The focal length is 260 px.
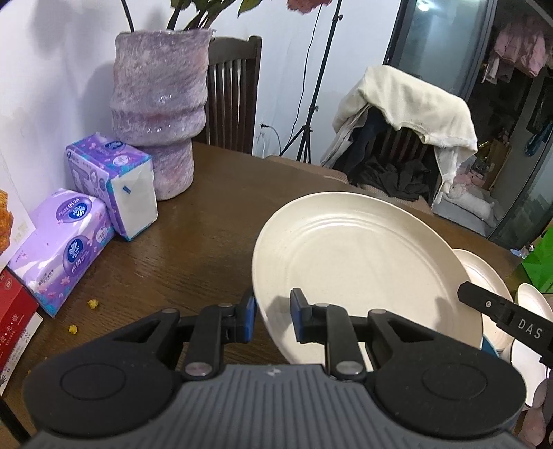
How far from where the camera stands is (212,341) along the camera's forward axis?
0.237 feet

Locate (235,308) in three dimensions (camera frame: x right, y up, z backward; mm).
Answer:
(-16, -33, -103)

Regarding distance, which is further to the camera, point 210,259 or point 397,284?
point 210,259

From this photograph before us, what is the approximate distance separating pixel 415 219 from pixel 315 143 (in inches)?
56.12

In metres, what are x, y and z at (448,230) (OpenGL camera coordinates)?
(0.367, 0.000, -0.456)

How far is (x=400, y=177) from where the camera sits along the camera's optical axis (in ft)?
3.450

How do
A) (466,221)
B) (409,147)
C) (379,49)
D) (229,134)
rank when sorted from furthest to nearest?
(466,221)
(379,49)
(409,147)
(229,134)

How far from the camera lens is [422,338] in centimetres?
7.2

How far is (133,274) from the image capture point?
26.2 centimetres

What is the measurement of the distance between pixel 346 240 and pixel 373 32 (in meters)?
1.579

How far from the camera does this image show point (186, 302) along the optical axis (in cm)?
25.4

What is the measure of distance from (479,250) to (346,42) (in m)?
1.307

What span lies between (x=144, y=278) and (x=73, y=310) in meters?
0.096

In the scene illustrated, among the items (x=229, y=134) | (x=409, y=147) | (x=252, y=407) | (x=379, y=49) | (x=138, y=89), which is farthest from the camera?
(x=379, y=49)

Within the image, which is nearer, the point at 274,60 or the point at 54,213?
the point at 54,213

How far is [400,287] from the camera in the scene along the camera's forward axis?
0.194 m

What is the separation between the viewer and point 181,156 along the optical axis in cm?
33.9

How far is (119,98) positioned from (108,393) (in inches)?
12.43

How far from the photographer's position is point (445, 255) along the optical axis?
8.05 inches

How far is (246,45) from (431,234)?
30.79 inches

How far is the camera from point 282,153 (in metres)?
1.608

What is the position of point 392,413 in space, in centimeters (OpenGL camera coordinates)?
(2.5, -3.9, -4.1)

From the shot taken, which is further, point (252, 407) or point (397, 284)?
point (397, 284)
